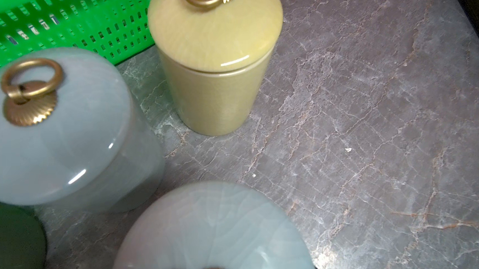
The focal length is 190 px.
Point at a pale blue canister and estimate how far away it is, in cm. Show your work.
Pixel: (209, 241)
Edge pixels: (116, 255), (310, 255)
Size in the image = 310 - 116 = 194 px
True size ≈ 7.4 cm
Depth = focal length × true size / size in the image = 190 × 7.4 / 194 = 7.2 cm
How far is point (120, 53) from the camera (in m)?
0.184
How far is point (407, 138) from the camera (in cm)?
18.5
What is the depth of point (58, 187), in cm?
8.0
